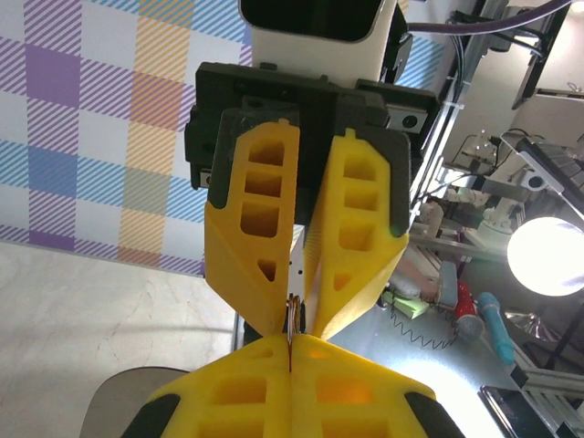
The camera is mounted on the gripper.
Estimate the distance between the camera and the surface at x=88, y=172. Give it in centimetres. Round it. Depth: 69 cm.
What distance separates the surface at x=373, y=93 from the surface at x=333, y=406 (centimetres)? Round it. About 11 cm apart.
Which lies at the greater depth: the surface at x=533, y=276 or the surface at x=144, y=208? The farther one is the surface at x=144, y=208.
Who's farther from the camera here, the surface at x=373, y=93 or the surface at x=209, y=293? That would be the surface at x=209, y=293.
Is the surface at x=161, y=182 nearer the camera than the surface at x=333, y=406, or is it the reverse? The surface at x=333, y=406 is closer to the camera.
